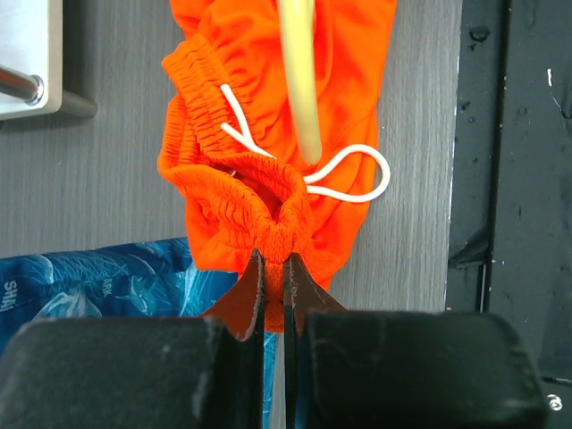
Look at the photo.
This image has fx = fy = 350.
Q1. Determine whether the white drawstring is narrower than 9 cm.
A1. Yep.

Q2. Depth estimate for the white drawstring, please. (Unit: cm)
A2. 26

